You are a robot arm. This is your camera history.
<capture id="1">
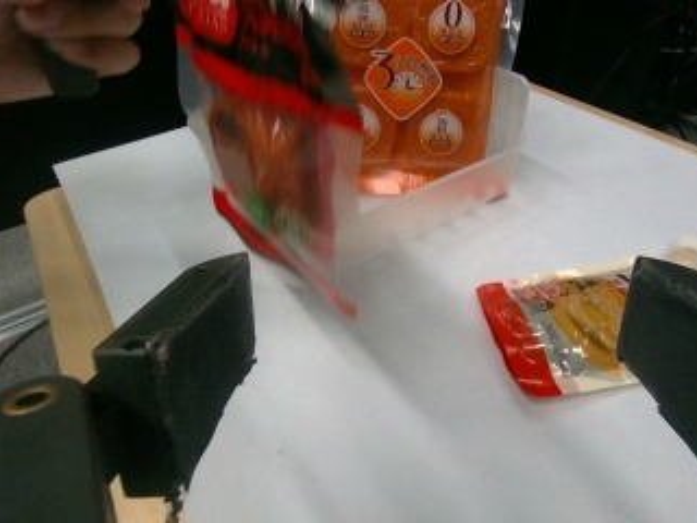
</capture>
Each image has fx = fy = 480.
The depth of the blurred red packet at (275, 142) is 168 millimeters.
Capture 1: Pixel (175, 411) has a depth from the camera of 68 millimeters.
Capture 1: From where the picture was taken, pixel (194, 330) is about 73 millimeters away.
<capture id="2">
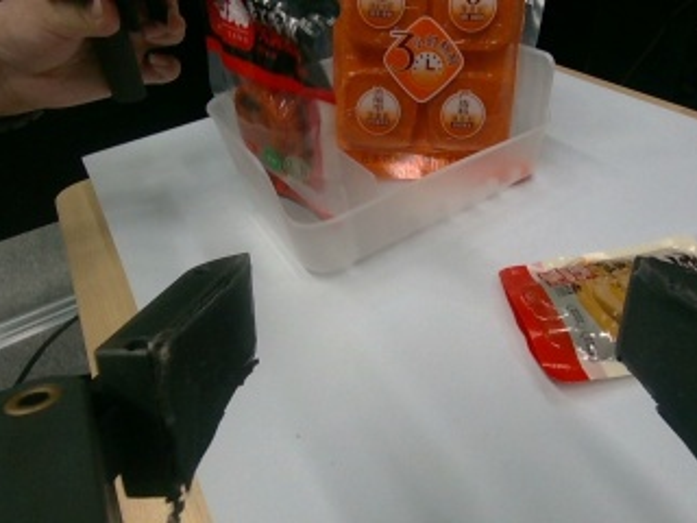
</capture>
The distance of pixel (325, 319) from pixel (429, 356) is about 72 millimeters.
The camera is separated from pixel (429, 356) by 270 millimeters.
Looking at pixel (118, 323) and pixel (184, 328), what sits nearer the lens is pixel (184, 328).
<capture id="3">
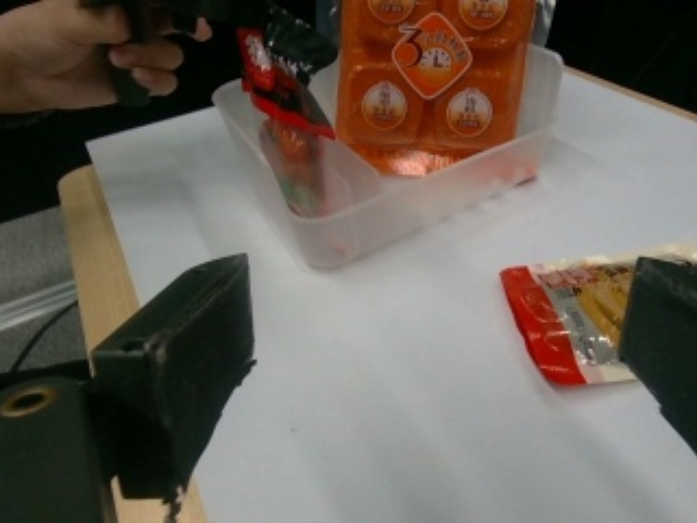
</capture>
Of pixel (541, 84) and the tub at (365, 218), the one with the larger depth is pixel (541, 84).
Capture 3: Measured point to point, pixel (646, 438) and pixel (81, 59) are 400 millimeters apart.
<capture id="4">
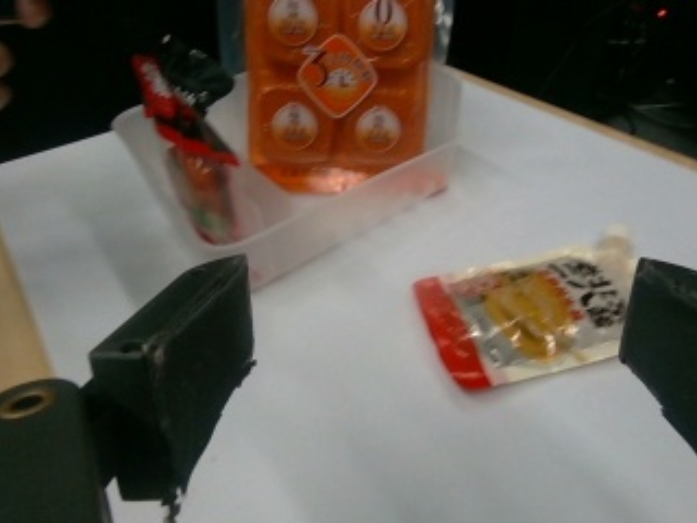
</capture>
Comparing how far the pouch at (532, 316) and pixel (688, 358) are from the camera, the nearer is pixel (688, 358).
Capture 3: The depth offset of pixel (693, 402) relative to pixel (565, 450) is -149 millimeters.
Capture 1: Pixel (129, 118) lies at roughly 1290 millimeters from the camera.
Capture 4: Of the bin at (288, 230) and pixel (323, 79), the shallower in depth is the bin at (288, 230).
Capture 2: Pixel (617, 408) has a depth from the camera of 228 millimeters.
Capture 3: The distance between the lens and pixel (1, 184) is 1346 millimeters.
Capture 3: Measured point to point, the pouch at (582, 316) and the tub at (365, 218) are 143 millimeters apart.
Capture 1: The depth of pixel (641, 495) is 210 millimeters.
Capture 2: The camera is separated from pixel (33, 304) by 1350 millimeters.
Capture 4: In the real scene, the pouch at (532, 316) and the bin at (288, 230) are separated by 163 millimeters, point to point.
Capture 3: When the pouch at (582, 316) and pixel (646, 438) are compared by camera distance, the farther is the pouch at (582, 316).
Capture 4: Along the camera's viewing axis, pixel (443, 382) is 269 millimeters out.
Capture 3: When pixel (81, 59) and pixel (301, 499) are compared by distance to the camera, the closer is pixel (301, 499).
